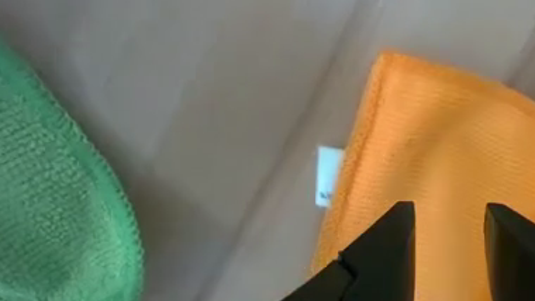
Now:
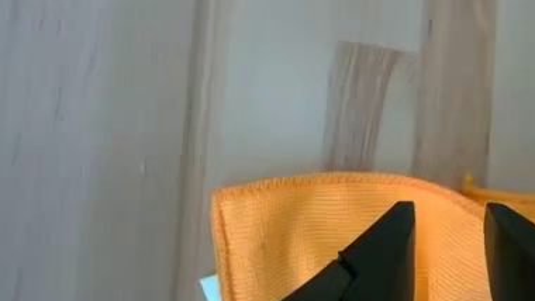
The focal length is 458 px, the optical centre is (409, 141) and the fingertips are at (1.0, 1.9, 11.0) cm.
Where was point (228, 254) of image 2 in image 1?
[368, 134]
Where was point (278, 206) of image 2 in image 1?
[444, 103]
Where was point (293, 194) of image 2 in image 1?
[465, 97]
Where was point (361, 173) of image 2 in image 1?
out of view
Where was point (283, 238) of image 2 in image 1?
[431, 143]
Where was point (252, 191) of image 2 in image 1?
[426, 73]
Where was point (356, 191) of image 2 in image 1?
[527, 127]
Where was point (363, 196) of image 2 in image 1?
[532, 135]
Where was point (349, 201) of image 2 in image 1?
[516, 135]
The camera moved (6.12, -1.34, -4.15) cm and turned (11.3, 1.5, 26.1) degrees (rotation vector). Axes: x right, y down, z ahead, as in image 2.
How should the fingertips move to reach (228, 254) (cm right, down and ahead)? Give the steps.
Same point in image 1: (368, 134)
Lens distortion: small
Corrected for the turn = (368, 134) rotated by (-11.3, -1.5, -26.1) degrees = (377, 244)
Parallax in x = 377 - 228 = 149 px
Pixels from centre = 377 - 409 = -32 px
Depth = (focal length * move right - pixels from centre * move ahead) / parallax = (458 * 6.12 - (-32) * (-4.15)) / 149 = (2802.96 - 132.8) / 149 = 2670.16 / 149 = 17.9 cm
Right of the camera = (x - centre x) * depth / focal length = (228 - 409) * 17.9 / 458 = -7.1 cm
Down from the camera = (y - centre y) * depth / focal length = (254 - 141) * 17.9 / 458 = 4.4 cm
From the fingertips = (right, down, depth) - fingertips = (-7.1, 4.4, 17.9) - (1.0, 1.9, 11.0) = (-8.1, 2.5, 6.9) cm
Is that point where the fingertips would close? no
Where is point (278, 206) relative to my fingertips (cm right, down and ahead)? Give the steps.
Same point in image 1: (444, 103)
Lens distortion: small
Corrected for the turn = (444, 103) rotated by (-11.3, -1.5, -26.1) degrees = (432, 182)
Parallax in x = 432 - 278 = 154 px
Pixels from centre = 432 - 409 = 23 px
Depth = (focal length * move right - pixels from centre * move ahead) / parallax = (458 * 6.12 - 23 * (-4.15)) / 154 = (2802.96 - (-95.45)) / 154 = 2898.41 / 154 = 18.8 cm
Right of the camera = (x - centre x) * depth / focal length = (278 - 409) * 18.8 / 458 = -5.4 cm
Down from the camera = (y - centre y) * depth / focal length = (206 - 141) * 18.8 / 458 = 2.7 cm
From the fingertips = (right, down, depth) - fingertips = (-5.4, 2.7, 18.8) - (1.0, 1.9, 11.0) = (-6.4, 0.8, 7.8) cm
Is that point where the fingertips would close? no
